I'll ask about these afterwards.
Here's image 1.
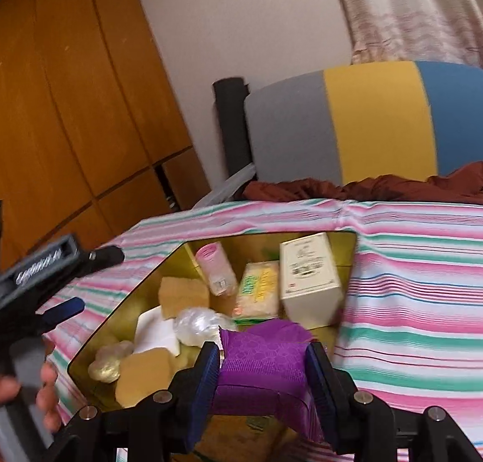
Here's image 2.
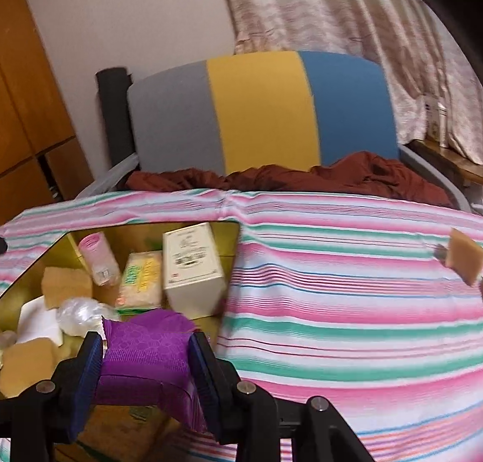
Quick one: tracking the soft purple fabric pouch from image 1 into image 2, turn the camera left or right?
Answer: Left
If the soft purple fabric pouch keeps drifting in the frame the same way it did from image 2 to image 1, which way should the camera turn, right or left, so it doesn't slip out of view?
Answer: Right
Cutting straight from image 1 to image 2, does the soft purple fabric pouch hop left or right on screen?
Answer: Left
